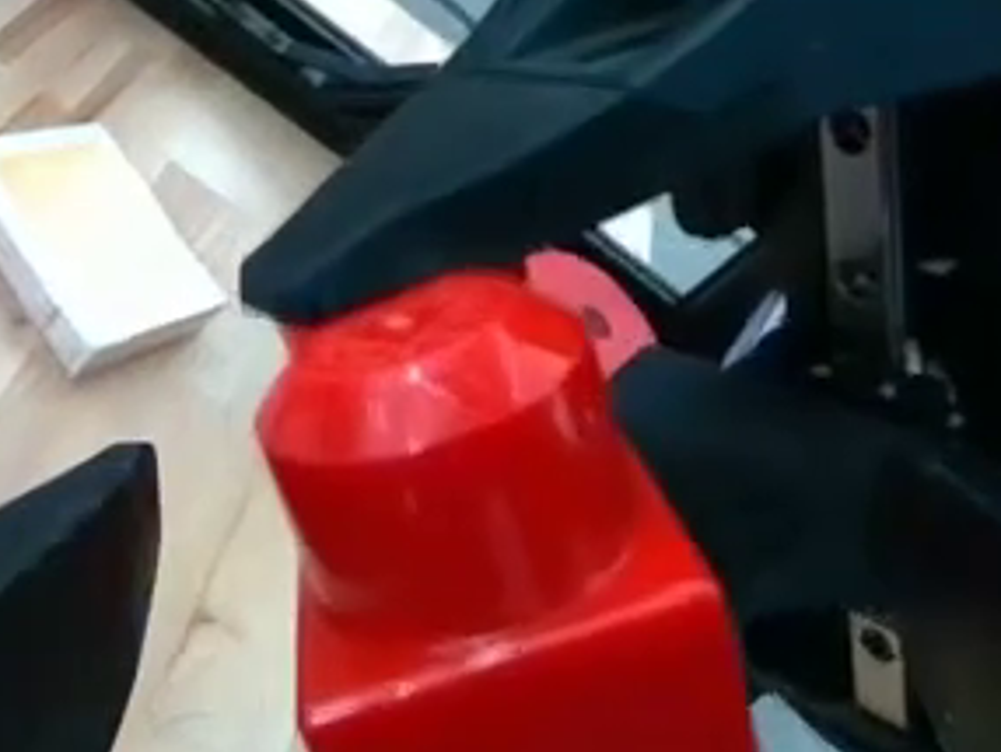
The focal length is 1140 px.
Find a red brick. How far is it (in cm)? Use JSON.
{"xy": [498, 564], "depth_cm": 7.7}
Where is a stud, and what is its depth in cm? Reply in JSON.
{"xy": [428, 362], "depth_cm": 7.9}
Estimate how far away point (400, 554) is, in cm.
7.8
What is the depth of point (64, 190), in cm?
41.2
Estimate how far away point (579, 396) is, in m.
0.080
